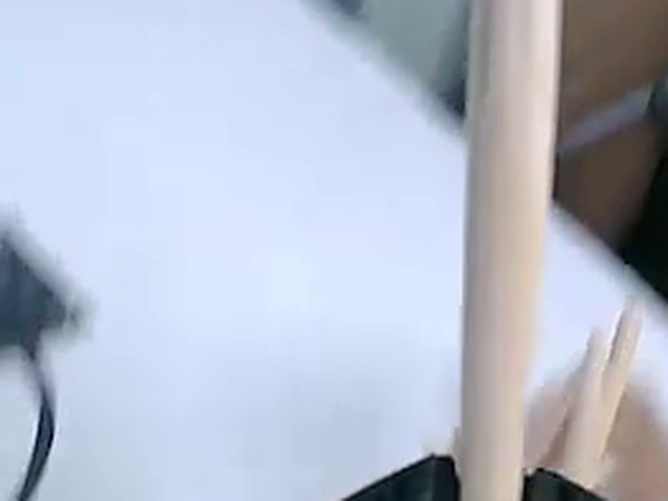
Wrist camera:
farthest of the single wooden chopstick at x=509, y=181 and the point at x=422, y=357	The point at x=422, y=357
